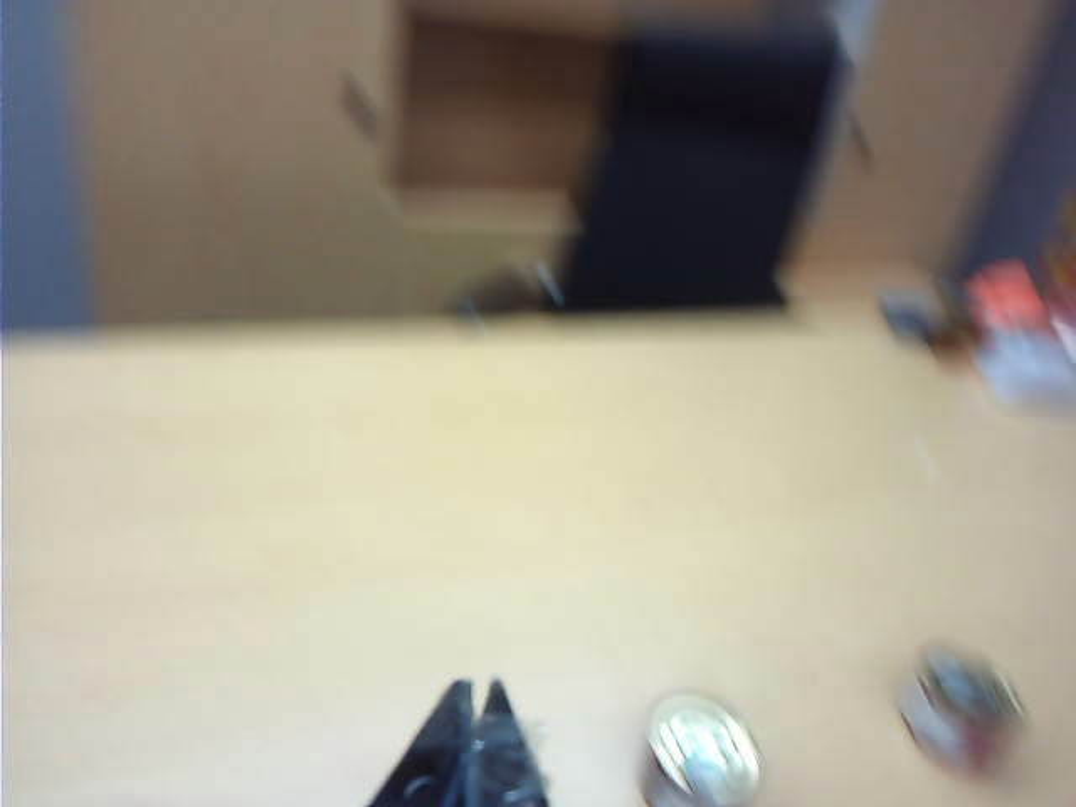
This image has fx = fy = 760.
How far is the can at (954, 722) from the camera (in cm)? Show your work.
Actual span: about 6.7 cm
Edges: (936, 757), (987, 662)
Span in pixels = sqrt((987 - 936)^2 + (757 - 662)^2) = 108 px
Depth = focal length * actual span / span in pixels = 760 * 6.7 / 108 = 47.1 cm
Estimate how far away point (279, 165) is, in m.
1.551
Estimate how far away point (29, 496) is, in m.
0.586
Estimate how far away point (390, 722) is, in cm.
42.7
